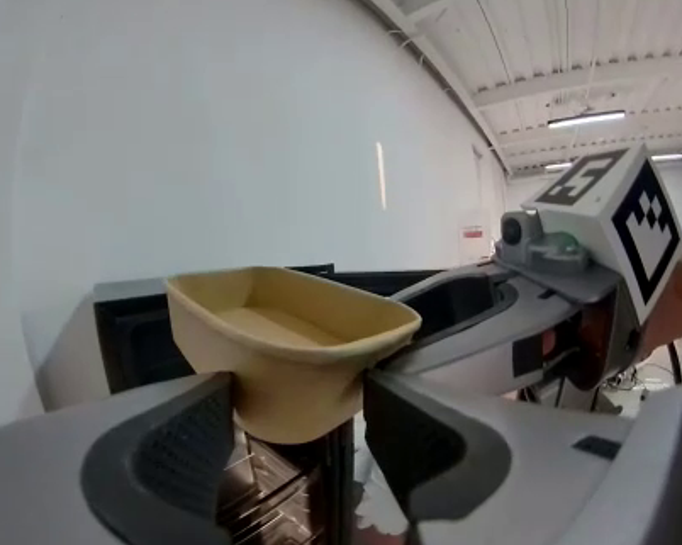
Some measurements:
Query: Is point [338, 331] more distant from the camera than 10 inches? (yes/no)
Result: no
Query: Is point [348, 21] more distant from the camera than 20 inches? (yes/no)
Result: yes
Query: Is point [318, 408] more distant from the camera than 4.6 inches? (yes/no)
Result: no
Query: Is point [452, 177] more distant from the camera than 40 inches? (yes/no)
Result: yes
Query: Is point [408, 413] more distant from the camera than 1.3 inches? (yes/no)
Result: yes
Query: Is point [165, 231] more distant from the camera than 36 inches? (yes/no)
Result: no
